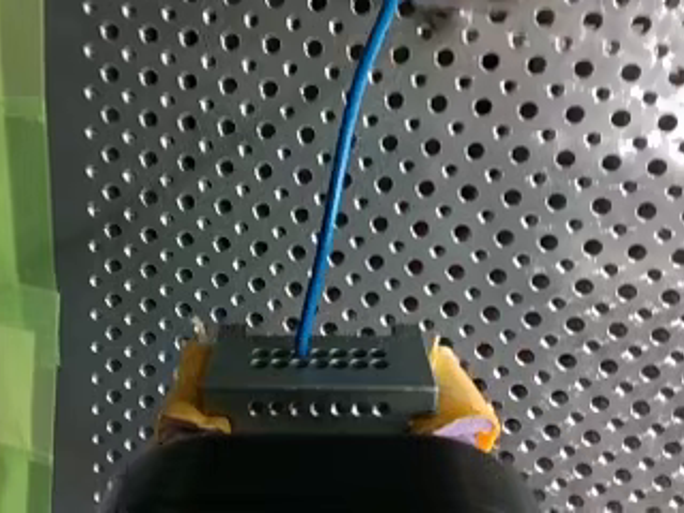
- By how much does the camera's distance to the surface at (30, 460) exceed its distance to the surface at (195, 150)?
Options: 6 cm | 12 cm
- 6 cm
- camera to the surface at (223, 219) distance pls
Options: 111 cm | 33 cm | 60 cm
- 33 cm
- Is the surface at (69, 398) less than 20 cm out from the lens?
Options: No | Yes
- No
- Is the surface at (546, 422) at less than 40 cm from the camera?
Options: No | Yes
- Yes
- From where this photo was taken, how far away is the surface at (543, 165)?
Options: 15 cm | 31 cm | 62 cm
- 31 cm
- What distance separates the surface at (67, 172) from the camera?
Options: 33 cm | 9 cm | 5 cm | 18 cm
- 33 cm
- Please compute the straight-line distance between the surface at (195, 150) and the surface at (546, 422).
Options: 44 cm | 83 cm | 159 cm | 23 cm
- 23 cm
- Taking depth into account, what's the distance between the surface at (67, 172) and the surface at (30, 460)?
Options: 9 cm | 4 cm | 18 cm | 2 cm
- 18 cm
